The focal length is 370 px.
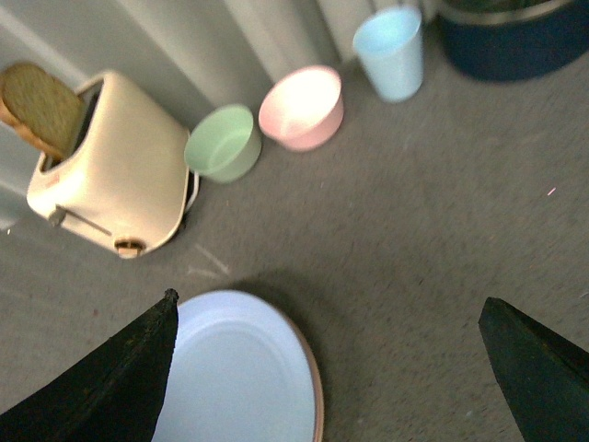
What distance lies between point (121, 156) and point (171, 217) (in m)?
0.101

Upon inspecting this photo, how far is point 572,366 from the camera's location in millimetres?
72

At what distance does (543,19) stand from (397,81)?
14.7 cm

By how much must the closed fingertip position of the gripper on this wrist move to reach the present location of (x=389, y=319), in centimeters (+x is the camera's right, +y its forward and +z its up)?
(7.9, 23.6, -6.4)

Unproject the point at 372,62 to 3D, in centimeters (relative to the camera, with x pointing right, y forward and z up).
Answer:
(8.9, 41.8, 18.7)

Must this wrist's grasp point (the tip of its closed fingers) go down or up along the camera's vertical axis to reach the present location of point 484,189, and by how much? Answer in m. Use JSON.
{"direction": "up", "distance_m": 0.058}

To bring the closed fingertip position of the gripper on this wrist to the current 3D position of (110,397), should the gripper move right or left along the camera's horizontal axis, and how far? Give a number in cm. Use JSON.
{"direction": "left", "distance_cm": 4.3}

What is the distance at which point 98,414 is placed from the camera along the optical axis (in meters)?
0.066

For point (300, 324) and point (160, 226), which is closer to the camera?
point (300, 324)

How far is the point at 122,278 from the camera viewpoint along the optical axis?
0.531 m

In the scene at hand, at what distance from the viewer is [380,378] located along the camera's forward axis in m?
0.317

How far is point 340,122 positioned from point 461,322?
0.934 ft

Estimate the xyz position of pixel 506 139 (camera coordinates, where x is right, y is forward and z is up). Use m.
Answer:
(0.217, 0.373, 0.088)

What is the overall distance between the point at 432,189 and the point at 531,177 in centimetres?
8.9

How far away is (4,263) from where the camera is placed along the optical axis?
0.700 m

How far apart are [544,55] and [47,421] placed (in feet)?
1.543

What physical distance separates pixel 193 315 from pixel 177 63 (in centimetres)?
34.9

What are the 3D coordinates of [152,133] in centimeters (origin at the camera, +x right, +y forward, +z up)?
(-19.9, 50.9, 12.9)

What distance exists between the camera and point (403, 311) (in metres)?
0.334

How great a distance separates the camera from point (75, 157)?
41.4 cm

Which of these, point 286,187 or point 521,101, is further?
point 286,187

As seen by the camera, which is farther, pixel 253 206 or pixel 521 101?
pixel 253 206

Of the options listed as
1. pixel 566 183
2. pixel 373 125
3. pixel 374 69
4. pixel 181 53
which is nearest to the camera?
pixel 566 183

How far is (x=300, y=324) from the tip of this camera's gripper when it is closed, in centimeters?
28.6

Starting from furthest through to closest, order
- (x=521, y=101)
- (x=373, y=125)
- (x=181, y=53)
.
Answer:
(x=181, y=53)
(x=373, y=125)
(x=521, y=101)

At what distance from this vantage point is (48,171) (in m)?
0.439

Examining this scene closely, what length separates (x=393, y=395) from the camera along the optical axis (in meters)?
0.307
